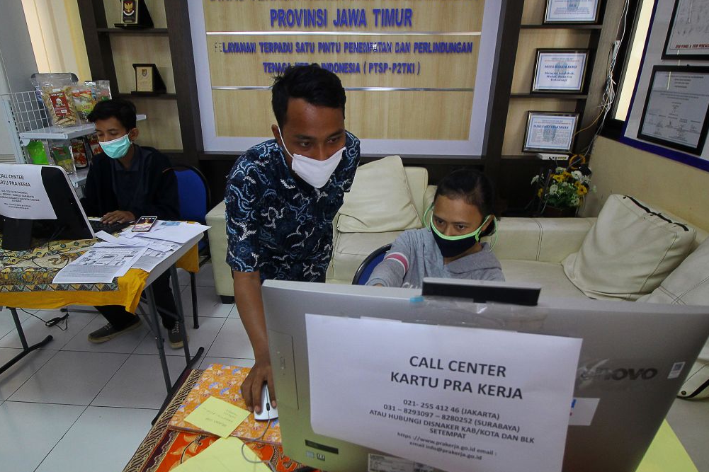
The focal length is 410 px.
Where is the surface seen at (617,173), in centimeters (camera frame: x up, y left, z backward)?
(40, -167, -274)

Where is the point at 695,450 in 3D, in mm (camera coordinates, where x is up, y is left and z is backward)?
(-693, -1097, -1381)

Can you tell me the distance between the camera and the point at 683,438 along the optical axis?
1.42 metres

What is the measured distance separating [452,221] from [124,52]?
299cm

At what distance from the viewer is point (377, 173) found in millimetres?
2976

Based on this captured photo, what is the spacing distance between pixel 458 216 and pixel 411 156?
1.97 metres

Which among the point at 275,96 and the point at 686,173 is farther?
the point at 686,173

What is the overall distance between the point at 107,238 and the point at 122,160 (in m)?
0.69

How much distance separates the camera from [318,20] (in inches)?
116

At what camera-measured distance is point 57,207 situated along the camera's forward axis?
1.66 m

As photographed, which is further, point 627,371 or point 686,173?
point 686,173

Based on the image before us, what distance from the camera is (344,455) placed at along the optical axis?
0.63 meters

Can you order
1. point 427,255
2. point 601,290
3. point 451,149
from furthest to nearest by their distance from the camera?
1. point 451,149
2. point 601,290
3. point 427,255

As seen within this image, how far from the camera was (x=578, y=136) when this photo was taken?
3047mm

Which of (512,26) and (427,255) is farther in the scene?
(512,26)

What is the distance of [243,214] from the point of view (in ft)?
3.76

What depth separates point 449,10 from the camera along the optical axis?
2898mm

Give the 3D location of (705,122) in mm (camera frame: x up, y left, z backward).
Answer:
(546, -1680, -2097)

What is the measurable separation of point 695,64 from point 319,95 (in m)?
2.23

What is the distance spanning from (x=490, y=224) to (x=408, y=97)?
1984 millimetres

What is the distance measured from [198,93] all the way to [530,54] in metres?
2.42

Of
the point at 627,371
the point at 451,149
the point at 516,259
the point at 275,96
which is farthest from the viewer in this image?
the point at 451,149

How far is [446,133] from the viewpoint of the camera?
319cm
